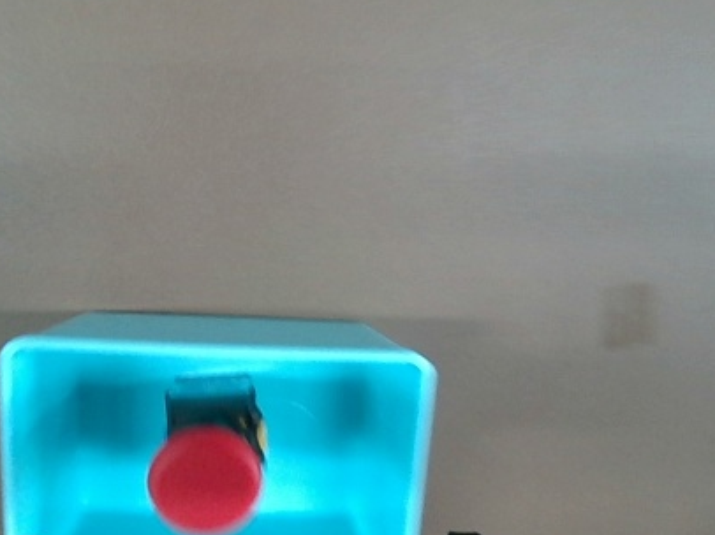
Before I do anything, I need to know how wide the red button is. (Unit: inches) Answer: I'd put it at 1.5 in.
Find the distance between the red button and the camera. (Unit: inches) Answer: It's roughly 9.1 in from the lens.
